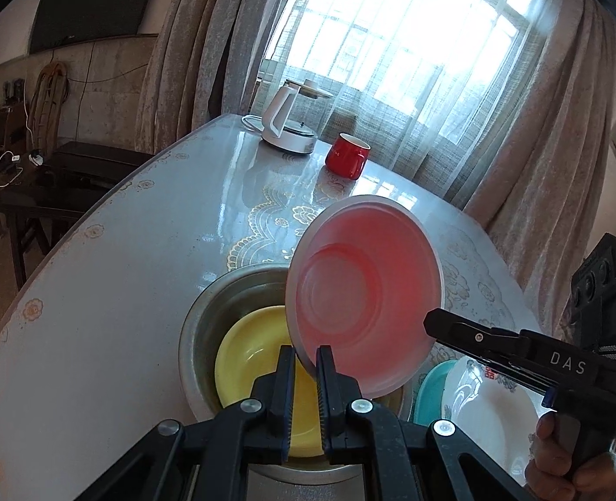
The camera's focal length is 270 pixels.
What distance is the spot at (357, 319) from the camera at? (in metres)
0.189
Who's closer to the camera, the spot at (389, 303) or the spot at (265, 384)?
spot at (265, 384)
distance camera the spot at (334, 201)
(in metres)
0.502
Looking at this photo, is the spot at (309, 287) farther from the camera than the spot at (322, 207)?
no
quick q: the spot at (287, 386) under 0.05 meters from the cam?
no
